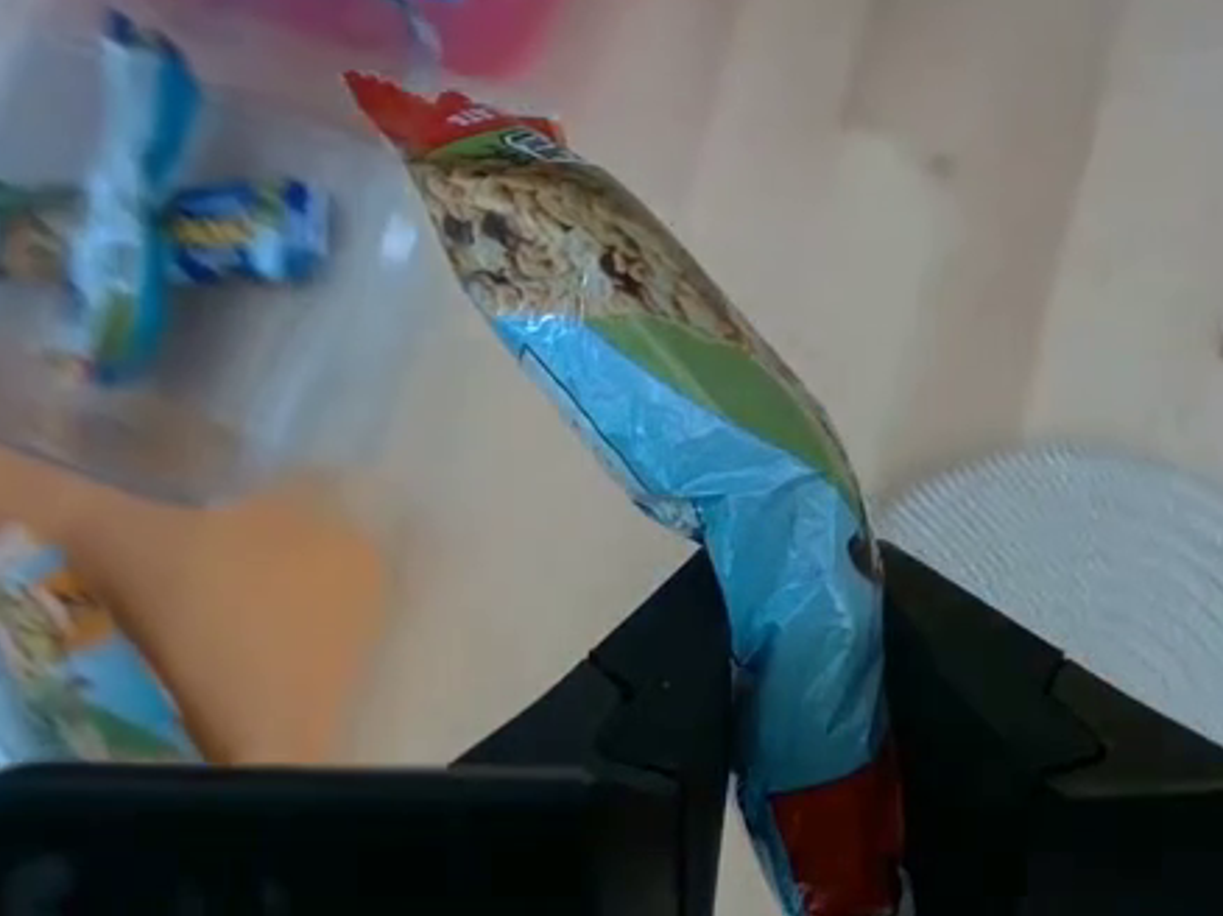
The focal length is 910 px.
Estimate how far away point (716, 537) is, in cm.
8.7
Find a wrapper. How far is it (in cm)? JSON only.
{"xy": [691, 411], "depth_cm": 8.7}
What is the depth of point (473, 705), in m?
0.337
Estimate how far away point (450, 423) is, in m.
0.354
